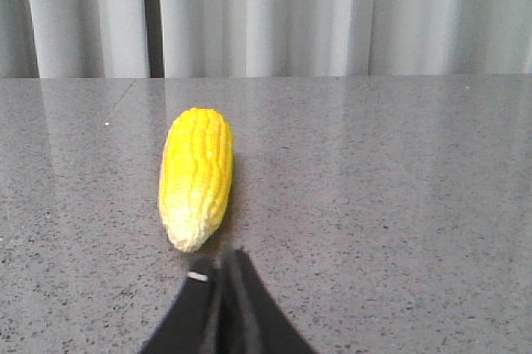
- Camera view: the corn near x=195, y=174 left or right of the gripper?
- Left
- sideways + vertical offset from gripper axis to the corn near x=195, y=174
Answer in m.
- Left 0.016 meters, then down 0.061 meters
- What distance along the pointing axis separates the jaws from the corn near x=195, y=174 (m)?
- Around 0.207 meters
